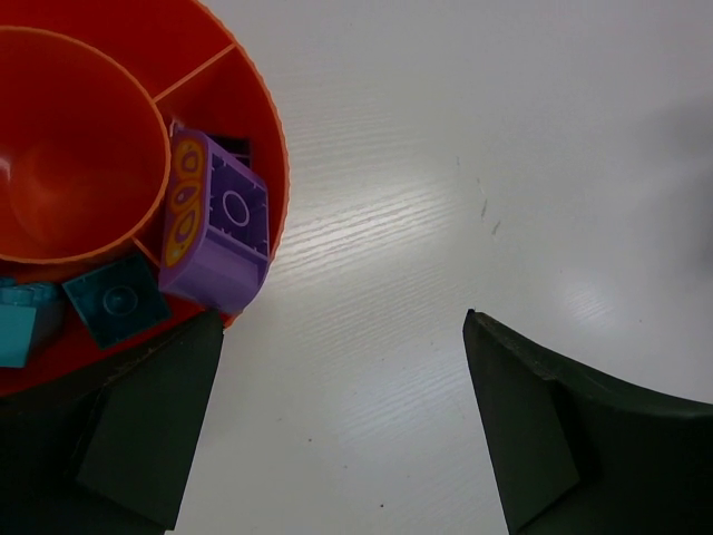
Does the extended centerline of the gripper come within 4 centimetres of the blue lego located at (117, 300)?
No.
